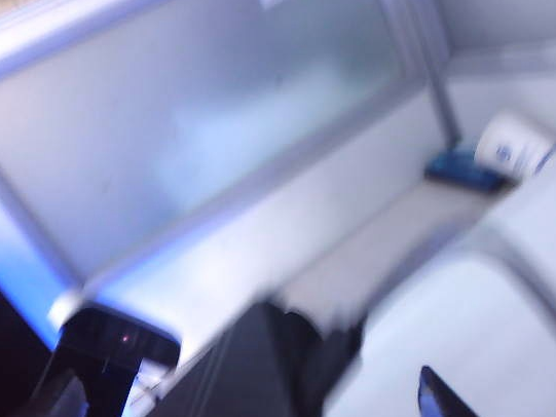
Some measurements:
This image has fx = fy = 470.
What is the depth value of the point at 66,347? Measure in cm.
Estimated at 25.2cm.

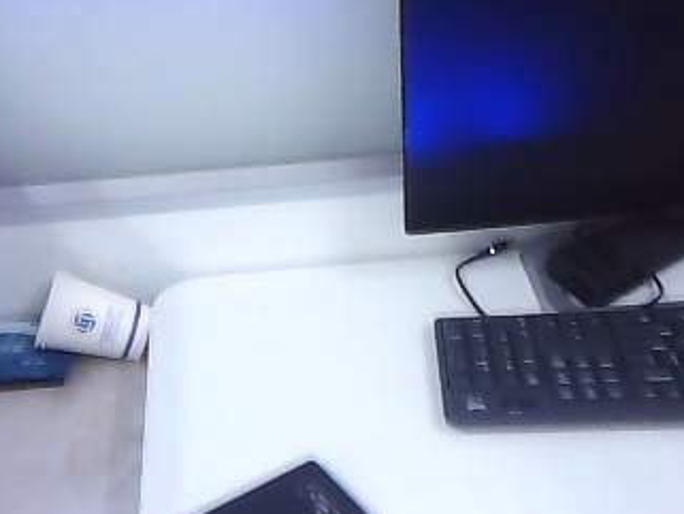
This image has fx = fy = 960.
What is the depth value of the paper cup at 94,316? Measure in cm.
Estimated at 89.8cm.

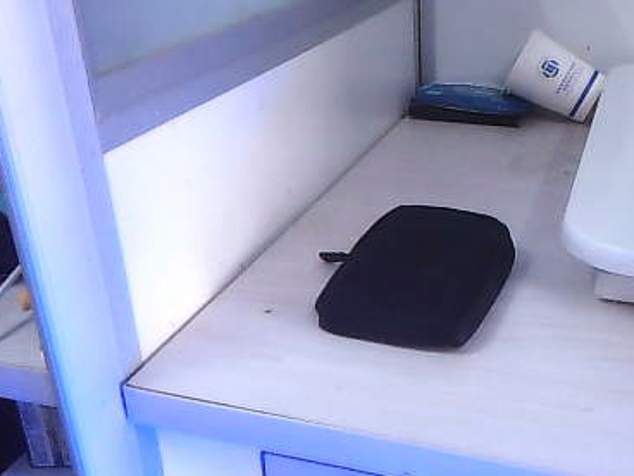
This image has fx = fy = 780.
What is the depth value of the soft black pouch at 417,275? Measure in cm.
Estimated at 49.8cm.

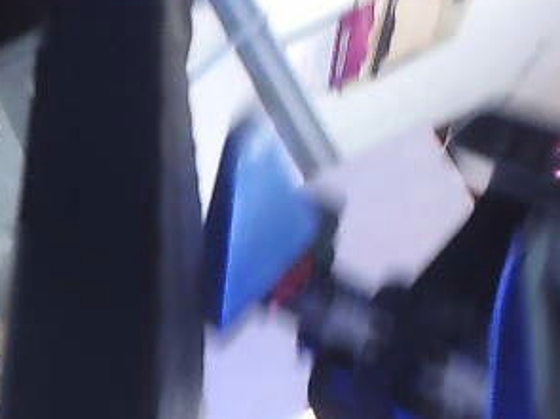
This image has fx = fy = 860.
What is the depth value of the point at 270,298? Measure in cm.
Estimated at 26.7cm.

